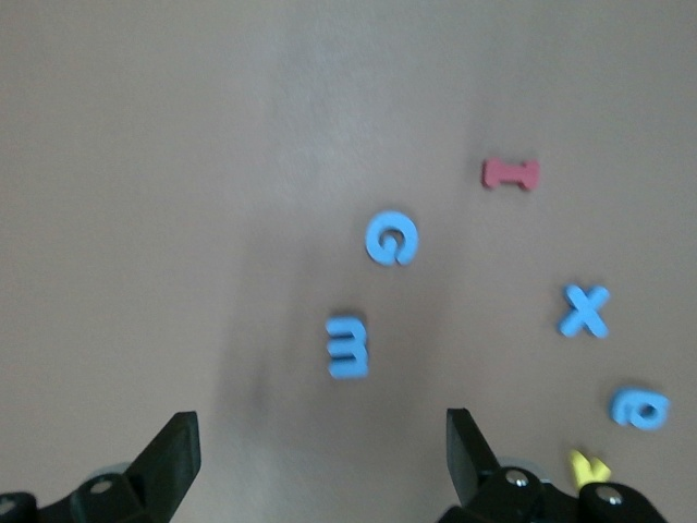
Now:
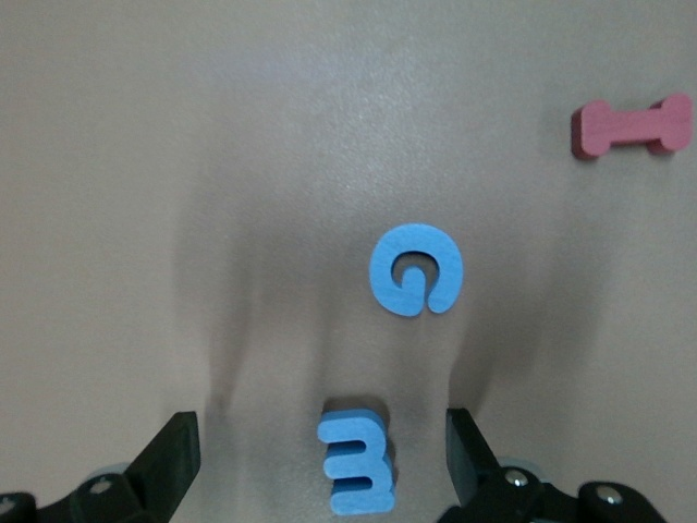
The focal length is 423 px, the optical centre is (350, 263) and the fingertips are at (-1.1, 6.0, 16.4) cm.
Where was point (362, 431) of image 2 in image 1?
[352, 328]
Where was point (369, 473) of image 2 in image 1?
[356, 353]
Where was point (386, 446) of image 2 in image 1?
[367, 339]
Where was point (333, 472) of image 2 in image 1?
[334, 351]
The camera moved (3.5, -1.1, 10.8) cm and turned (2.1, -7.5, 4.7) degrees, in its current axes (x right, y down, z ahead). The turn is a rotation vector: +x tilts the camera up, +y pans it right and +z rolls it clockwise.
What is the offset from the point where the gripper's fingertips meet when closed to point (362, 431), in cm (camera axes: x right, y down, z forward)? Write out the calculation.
In image 1: (352, 328)
Lens distortion: small
Corrected for the turn = (352, 328) rotated by (-2.1, 7.5, -4.7) degrees = (414, 342)
Disparity in y = 342 - 431 = -89 px
Pixels from centre = 342 - 263 = 79 px
Depth = (focal length · move down - pixels from centre · move ahead) / disparity = (423 · (-1.1) - 79 · 10.8) / (-89) = (-465.3 - 853.2) / (-89) = -1318.5 / (-89) = 14.8 cm
Right of the camera = (x - centre x) · depth / focal length = (362 - 350) · 14.8 / 423 = 0.4 cm
Down from the camera = (y - centre y) · depth / focal length = (431 - 263) · 14.8 / 423 = 5.9 cm
From the fingertips = (right, down, depth) - fingertips = (0.4, 5.9, 14.8) - (-1.1, 6.0, 16.4) = (1.5, -0.1, -1.6) cm
If I closed now, would that point be between the fingertips? yes
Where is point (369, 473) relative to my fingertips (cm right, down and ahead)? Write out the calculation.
In image 1: (356, 353)
Lens distortion: small
Corrected for the turn = (356, 353) rotated by (-2.1, 7.5, -4.7) degrees = (420, 367)
Disparity in y = 367 - 473 = -106 px
Pixels from centre = 367 - 263 = 104 px
Depth = (focal length · move down - pixels from centre · move ahead) / disparity = (423 · (-1.1) - 104 · 10.8) / (-106) = (-465.3 - 1123.2) / (-106) = -1588.5 / (-106) = 15.0 cm
Right of the camera = (x - centre x) · depth / focal length = (369 - 350) · 15.0 / 423 = 0.7 cm
Down from the camera = (y - centre y) · depth / focal length = (473 - 263) · 15.0 / 423 = 7.4 cm
From the fingertips = (right, down, depth) - fingertips = (0.7, 7.4, 15.0) - (-1.1, 6.0, 16.4) = (1.8, 1.4, -1.4) cm
If I closed now, would that point be between the fingertips? maybe
